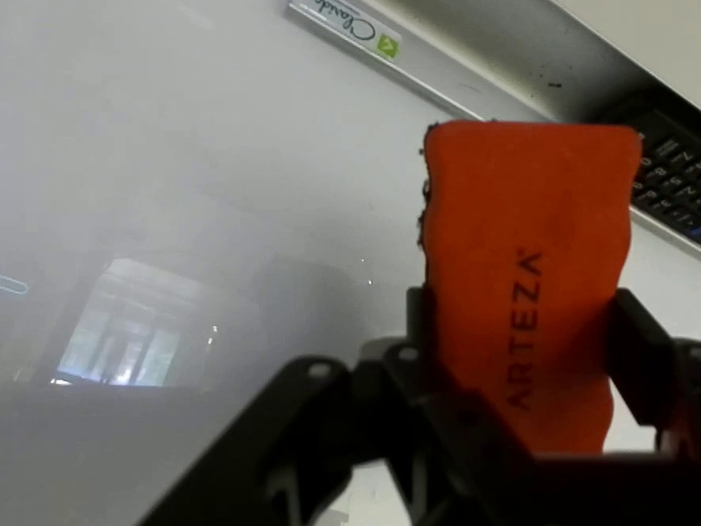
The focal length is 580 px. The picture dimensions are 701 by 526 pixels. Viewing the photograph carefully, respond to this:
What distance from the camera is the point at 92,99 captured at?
0.739 feet

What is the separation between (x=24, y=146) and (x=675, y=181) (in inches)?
11.46

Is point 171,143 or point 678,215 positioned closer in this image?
point 171,143

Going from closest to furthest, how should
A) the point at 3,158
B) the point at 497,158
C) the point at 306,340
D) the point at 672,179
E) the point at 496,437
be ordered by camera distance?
the point at 496,437, the point at 497,158, the point at 3,158, the point at 306,340, the point at 672,179

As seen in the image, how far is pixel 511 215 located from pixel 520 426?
0.189ft

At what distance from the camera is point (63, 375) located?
21.4cm

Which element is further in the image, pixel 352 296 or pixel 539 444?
pixel 352 296

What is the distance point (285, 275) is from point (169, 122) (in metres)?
0.074

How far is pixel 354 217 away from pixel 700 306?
23.2 centimetres

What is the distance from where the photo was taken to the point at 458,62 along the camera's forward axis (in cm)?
27.3

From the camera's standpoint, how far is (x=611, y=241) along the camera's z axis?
0.141 meters

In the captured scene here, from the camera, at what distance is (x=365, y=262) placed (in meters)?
0.257

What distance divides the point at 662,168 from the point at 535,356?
0.624ft

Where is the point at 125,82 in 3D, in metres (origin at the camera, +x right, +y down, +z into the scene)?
(-0.085, -0.068, 0.230)

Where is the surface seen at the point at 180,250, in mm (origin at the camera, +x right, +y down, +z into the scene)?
(-65, -5, 231)

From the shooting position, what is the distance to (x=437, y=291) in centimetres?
14.7

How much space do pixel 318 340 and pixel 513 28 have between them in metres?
0.164

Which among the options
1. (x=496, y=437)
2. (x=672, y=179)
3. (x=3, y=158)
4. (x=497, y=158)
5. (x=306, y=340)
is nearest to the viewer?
(x=496, y=437)

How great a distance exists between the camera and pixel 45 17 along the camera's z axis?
0.223 meters

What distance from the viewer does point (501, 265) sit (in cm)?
14.3

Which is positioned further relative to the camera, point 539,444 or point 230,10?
point 230,10

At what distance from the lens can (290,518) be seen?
9.9 cm

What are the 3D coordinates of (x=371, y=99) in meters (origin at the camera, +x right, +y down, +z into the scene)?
(0.010, -0.075, 0.266)
